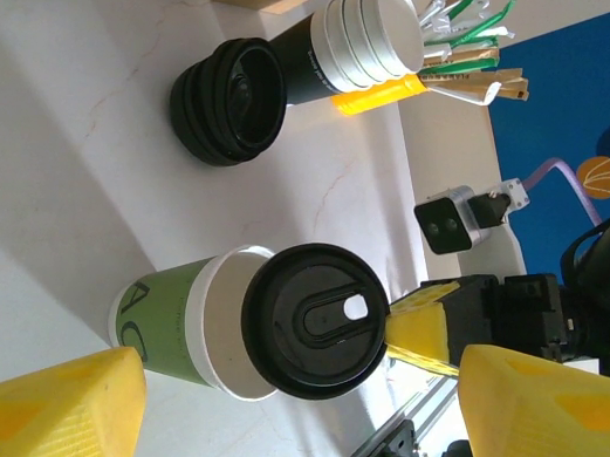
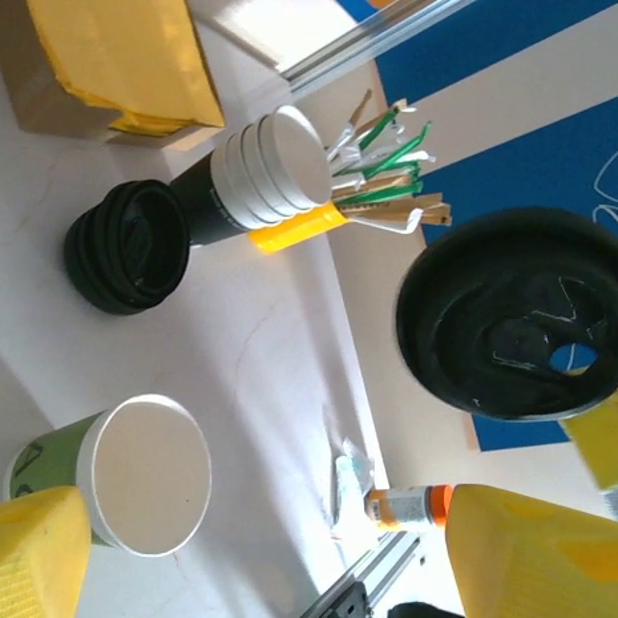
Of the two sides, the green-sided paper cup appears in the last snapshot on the left.
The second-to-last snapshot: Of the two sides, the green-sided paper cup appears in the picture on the left.
